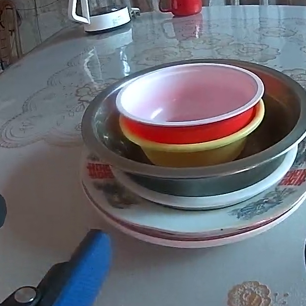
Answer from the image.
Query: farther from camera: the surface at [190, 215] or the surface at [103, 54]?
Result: the surface at [103, 54]
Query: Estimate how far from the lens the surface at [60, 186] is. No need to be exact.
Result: about 29 centimetres
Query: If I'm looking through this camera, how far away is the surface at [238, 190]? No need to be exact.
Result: about 18 centimetres
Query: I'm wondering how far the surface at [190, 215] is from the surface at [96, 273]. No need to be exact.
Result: about 9 centimetres
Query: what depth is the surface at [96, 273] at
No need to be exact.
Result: about 10 centimetres
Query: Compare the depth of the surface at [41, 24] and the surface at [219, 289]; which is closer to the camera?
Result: the surface at [219, 289]
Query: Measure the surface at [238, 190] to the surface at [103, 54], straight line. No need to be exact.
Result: about 51 centimetres
